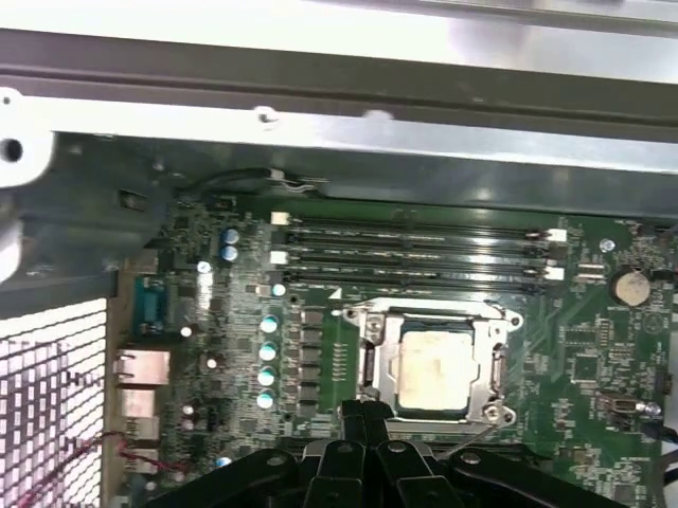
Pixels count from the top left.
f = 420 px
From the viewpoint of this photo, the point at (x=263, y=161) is 6.6in away.
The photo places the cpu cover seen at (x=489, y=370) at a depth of 9.2in.
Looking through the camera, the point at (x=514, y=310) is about 9.4in away.
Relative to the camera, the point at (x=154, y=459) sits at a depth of 8.5in.
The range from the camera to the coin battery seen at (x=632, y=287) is 9.3in.
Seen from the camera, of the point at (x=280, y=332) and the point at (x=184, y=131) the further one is the point at (x=280, y=332).
